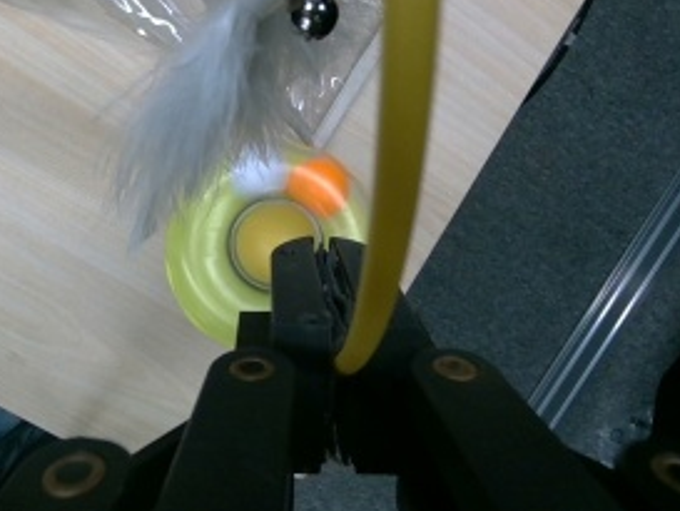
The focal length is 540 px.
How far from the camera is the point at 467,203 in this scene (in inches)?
42.47

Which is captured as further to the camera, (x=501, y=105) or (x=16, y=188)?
(x=501, y=105)

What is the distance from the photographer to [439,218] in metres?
0.370

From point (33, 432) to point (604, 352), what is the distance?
3.646 feet

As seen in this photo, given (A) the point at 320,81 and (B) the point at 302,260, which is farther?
(A) the point at 320,81

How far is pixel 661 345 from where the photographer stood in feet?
3.979

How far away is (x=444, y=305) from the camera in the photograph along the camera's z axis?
3.599 ft

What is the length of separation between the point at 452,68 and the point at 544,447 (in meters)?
0.336

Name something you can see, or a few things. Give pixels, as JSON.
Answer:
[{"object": "orange ball", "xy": [320, 183]}, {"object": "yellow-green round disc", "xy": [220, 267]}, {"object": "feather", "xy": [207, 100]}, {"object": "yellow wand", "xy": [394, 138]}, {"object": "white ball", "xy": [257, 178]}]

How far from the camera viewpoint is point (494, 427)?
65 millimetres

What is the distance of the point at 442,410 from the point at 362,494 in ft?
3.829

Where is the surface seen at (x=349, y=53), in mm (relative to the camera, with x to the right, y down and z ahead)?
(6, -127, 341)

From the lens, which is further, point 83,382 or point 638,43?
point 638,43

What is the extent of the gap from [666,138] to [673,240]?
0.207m

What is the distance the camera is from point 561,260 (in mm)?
1138

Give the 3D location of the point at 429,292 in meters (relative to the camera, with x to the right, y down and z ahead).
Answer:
(0.171, 0.072, 1.086)

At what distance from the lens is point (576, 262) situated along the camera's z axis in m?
1.145

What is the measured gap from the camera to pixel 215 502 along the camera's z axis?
0.051 meters
